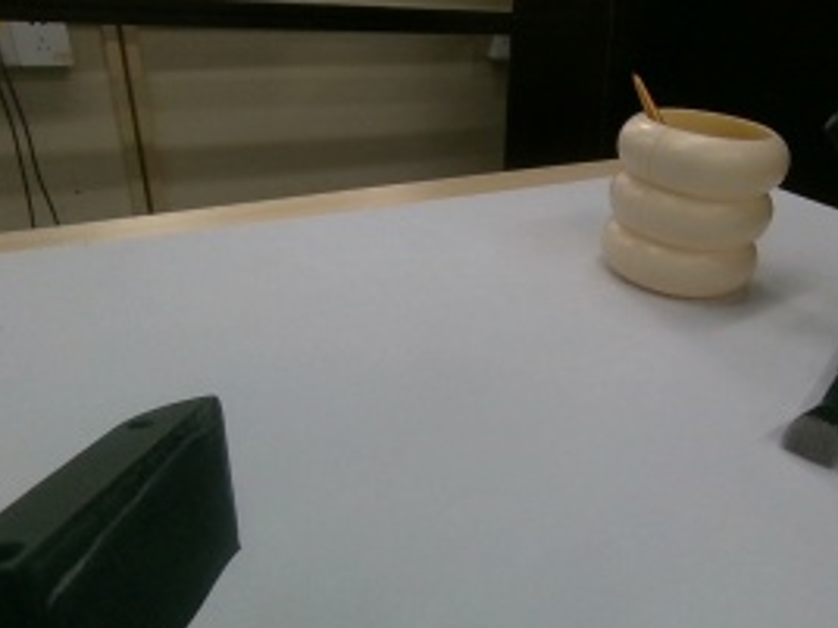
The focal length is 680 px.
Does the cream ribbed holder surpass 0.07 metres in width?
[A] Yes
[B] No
A
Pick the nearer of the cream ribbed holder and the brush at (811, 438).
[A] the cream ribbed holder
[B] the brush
B
